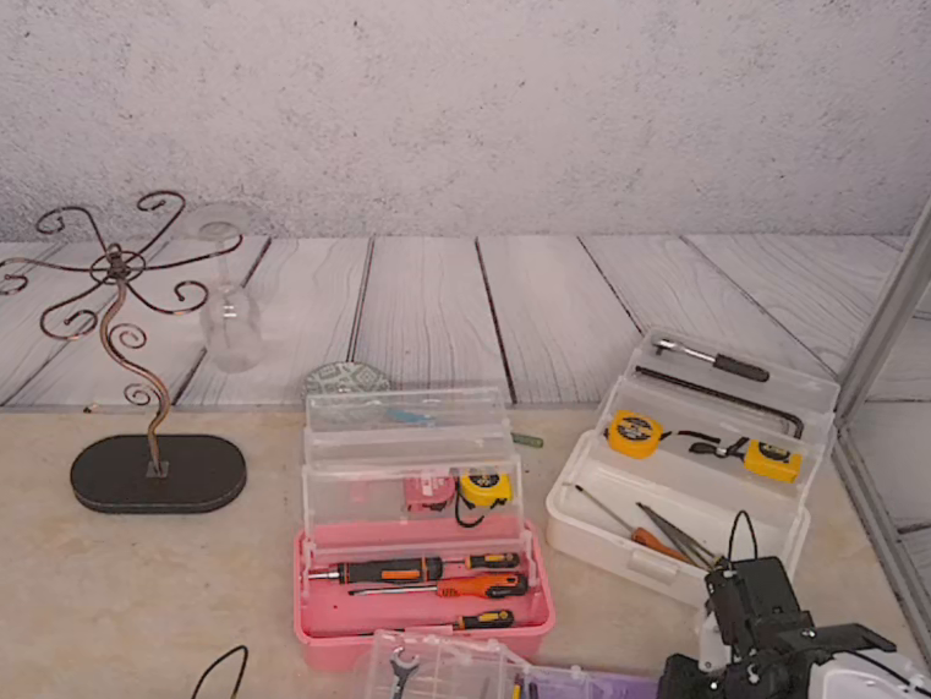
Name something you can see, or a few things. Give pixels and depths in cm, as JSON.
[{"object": "pink toolbox with clear lid", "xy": [412, 518], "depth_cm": 102.9}, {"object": "pliers in white box", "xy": [697, 553], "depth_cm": 107.4}, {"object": "brown metal jewelry stand", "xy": [148, 474], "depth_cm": 114.4}, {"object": "long black hex key", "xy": [797, 424], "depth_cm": 105.9}, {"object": "yellow tape measure pink box", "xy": [498, 490], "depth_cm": 102.6}, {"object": "white open toolbox", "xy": [704, 452], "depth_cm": 108.0}]
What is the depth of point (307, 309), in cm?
115.5
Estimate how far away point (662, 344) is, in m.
1.139
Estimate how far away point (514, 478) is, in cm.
102.0
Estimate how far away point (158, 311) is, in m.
0.861
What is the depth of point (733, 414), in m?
1.072
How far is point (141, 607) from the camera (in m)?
1.042
